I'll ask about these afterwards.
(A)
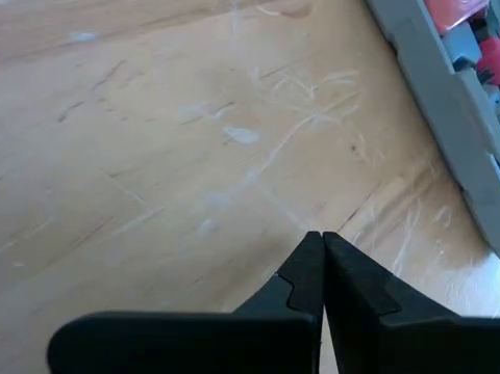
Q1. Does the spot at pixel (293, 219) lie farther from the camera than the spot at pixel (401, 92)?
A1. No

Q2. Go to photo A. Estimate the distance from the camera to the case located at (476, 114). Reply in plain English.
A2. 14.3 centimetres, roughly.

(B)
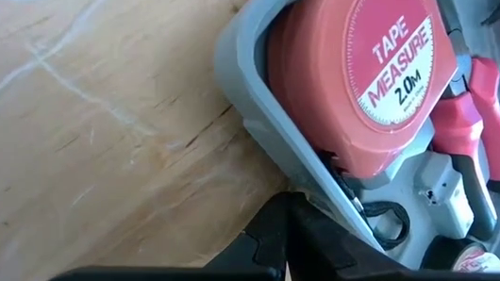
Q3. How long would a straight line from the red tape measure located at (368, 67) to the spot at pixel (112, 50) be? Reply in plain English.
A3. 6.6 centimetres

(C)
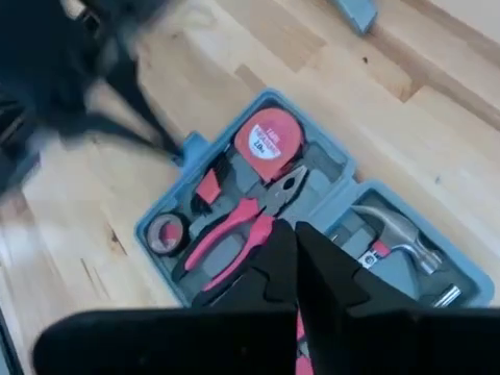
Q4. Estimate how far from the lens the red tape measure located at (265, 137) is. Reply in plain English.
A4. Approximately 31.4 centimetres.

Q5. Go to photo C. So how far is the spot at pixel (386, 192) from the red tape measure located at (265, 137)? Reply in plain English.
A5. Around 11.8 centimetres, point to point.

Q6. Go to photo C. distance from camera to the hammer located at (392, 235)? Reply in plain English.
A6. Roughly 26.2 centimetres from the viewpoint.

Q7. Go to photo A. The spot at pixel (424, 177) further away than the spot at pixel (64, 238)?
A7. Yes

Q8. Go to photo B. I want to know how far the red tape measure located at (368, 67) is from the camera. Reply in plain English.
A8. The depth is 8.5 centimetres.

